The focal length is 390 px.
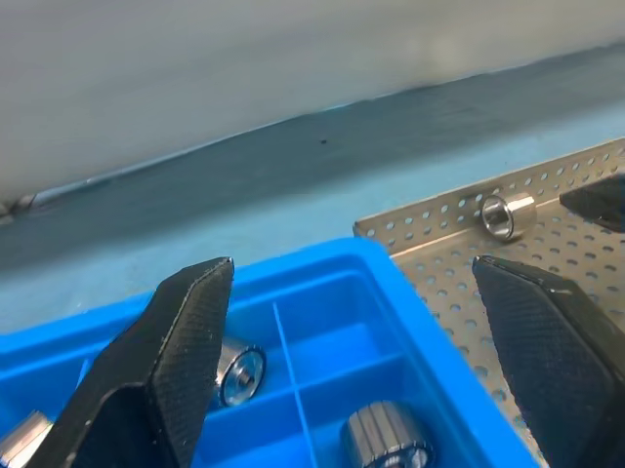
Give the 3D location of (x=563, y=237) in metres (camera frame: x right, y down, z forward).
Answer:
(0.187, -0.001, 0.280)

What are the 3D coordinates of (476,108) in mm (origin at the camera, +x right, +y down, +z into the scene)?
(217, -170, 497)

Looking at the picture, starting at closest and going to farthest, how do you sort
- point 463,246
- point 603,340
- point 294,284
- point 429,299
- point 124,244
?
point 603,340
point 294,284
point 429,299
point 463,246
point 124,244

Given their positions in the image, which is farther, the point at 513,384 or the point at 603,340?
the point at 513,384

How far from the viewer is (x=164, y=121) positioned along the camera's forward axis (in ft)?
1.607

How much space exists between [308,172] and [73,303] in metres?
0.260

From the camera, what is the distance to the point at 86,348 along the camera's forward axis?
0.657ft

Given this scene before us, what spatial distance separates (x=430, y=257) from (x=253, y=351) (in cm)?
15.4

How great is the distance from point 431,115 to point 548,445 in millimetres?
490

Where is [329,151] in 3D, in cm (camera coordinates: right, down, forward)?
(2.3, -10.5, 46.4)

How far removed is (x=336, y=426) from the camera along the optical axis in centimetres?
18.0

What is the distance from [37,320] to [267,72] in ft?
1.241

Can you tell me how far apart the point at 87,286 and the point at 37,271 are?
0.256 ft

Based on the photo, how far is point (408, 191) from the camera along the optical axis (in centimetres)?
36.4

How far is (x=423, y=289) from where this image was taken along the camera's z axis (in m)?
0.261

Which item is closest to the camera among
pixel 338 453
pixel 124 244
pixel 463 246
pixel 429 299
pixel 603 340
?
pixel 603 340

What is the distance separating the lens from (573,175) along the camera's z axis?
12.35 inches

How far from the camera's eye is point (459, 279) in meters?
0.263

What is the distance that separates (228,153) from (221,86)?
86 millimetres

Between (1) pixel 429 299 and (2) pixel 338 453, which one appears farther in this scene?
(1) pixel 429 299

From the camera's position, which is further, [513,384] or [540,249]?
[540,249]

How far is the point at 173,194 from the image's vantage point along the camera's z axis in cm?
44.7

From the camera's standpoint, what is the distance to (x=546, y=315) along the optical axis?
7.2 cm
